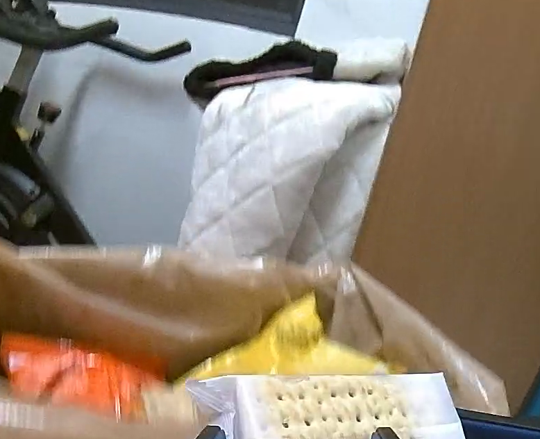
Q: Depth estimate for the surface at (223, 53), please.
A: Estimated at 1.277 metres.
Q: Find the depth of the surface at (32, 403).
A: The depth is 0.173 metres.
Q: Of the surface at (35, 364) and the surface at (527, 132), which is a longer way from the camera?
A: The surface at (527, 132) is farther.
